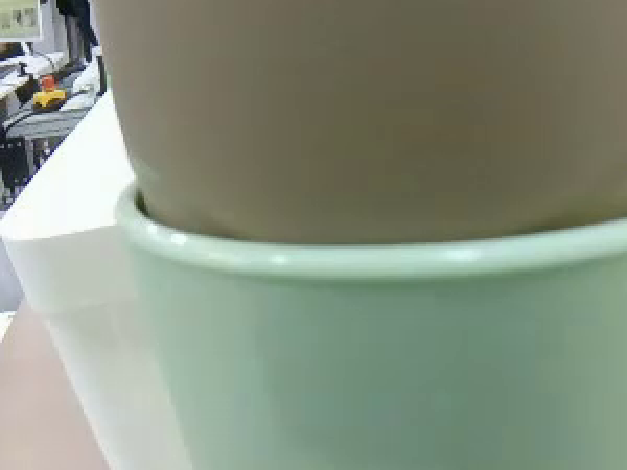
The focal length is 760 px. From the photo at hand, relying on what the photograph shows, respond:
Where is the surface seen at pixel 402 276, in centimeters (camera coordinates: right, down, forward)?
(0.7, 0.3, 6.2)

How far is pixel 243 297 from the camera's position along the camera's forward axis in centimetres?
6.9

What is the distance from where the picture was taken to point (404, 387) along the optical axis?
67mm

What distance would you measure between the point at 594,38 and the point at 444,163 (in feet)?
0.06

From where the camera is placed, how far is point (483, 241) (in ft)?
0.20

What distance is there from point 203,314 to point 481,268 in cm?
2.8

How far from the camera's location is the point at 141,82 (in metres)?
0.07

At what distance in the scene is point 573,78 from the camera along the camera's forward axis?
59 mm

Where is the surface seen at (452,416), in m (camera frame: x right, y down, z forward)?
(0.013, 0.017, 0.067)

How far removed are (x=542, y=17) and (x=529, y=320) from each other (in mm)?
26

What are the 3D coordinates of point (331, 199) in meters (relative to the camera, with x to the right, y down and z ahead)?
(0.001, -0.003, 0.065)

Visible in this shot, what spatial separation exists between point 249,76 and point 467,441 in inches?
1.54

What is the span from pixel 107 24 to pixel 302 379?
0.04 metres

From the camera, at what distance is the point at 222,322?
0.236 feet

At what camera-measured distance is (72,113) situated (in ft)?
7.42

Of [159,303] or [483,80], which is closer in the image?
[483,80]

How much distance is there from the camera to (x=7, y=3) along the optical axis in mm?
3160

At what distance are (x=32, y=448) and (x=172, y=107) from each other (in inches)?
18.74

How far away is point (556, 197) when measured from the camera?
0.06m
